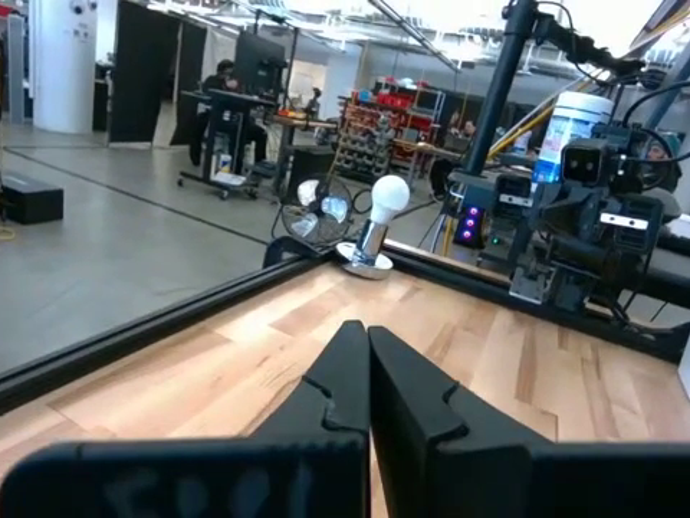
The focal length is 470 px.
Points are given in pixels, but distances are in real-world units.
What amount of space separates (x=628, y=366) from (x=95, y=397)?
0.498 meters

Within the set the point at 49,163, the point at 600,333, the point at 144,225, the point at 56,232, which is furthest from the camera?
the point at 49,163

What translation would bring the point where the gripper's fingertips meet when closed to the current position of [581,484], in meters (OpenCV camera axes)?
(0.012, -0.002, -0.073)

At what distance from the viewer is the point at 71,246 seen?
6.648 ft

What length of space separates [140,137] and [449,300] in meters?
3.776

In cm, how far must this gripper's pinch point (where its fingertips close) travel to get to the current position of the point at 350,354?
2.4

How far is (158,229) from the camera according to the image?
94.71 inches

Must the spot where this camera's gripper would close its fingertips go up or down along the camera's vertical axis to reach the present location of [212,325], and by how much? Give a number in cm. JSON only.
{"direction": "down", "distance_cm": 3.7}

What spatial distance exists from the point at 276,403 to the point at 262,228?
8.057ft

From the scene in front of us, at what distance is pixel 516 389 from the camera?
1.338ft

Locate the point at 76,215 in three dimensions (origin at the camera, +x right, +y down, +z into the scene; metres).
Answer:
(-1.386, -0.226, 2.344)

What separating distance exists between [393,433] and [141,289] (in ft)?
6.321

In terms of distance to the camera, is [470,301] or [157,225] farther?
[157,225]

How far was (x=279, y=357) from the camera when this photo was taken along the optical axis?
375 millimetres

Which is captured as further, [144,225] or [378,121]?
[378,121]

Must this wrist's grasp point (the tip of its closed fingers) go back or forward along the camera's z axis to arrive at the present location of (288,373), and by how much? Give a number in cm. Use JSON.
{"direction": "forward", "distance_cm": 25.0}

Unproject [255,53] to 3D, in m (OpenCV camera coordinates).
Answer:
(-0.676, -1.533, 3.463)

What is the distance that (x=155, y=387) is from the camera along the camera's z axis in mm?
313

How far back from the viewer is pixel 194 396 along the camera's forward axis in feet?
1.030

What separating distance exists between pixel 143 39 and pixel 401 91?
2.042 m

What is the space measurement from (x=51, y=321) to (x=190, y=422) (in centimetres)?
151.7

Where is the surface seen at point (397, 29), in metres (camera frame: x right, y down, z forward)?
(0.427, -1.888, 3.850)

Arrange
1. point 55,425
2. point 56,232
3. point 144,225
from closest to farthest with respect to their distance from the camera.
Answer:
point 55,425 < point 56,232 < point 144,225

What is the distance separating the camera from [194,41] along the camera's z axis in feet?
12.399

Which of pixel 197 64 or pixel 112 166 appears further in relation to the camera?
pixel 197 64

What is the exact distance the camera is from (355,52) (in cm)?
399.3

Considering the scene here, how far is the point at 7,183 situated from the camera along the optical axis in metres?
2.209
